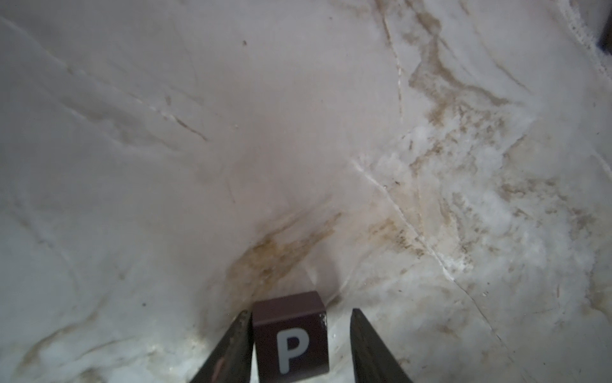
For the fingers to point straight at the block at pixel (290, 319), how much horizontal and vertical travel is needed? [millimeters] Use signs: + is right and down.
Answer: (-5, -14)
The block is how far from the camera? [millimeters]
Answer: 81
